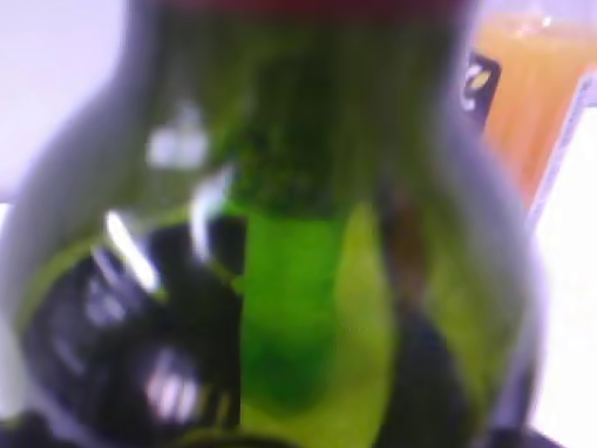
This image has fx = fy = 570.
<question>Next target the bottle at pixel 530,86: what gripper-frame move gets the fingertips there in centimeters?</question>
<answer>Right by 12.1 cm; up by 4.8 cm; forward by 14.3 cm.</answer>
